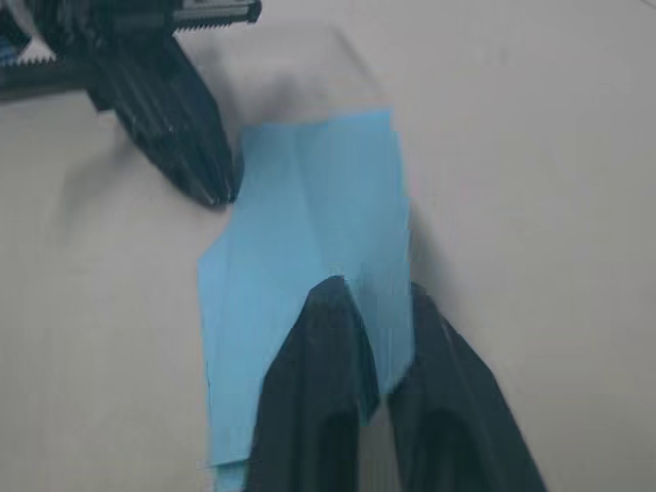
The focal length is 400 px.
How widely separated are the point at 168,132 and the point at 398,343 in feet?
0.37

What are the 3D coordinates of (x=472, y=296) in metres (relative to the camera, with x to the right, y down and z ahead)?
(0.046, 0.017, 0.128)

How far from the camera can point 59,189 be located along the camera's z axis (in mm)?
166

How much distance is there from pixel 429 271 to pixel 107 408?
0.11m

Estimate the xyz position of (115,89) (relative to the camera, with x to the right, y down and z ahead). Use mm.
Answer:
(-77, -55, 142)

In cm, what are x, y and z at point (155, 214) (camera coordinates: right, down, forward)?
(-6.8, -1.1, 15.6)

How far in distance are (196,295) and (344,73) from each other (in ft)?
0.45

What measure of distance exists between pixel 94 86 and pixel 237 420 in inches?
4.99

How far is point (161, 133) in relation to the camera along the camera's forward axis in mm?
140

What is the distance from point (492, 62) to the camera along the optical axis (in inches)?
8.08

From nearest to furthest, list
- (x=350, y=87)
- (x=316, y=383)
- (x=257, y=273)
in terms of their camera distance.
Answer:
(x=316, y=383) < (x=257, y=273) < (x=350, y=87)

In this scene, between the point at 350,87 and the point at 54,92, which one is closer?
the point at 54,92

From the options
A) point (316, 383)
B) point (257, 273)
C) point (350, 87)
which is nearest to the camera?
point (316, 383)

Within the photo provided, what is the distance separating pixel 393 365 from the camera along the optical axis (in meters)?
0.07

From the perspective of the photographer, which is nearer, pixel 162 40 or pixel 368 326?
pixel 368 326

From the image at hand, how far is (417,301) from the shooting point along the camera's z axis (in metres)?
0.08

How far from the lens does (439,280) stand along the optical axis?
13.2cm

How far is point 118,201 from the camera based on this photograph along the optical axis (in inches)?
6.35

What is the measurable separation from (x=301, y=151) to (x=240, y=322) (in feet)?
0.24

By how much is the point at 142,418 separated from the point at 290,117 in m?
0.14

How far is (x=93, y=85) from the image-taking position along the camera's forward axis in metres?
0.14

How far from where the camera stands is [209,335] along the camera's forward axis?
12.0 centimetres
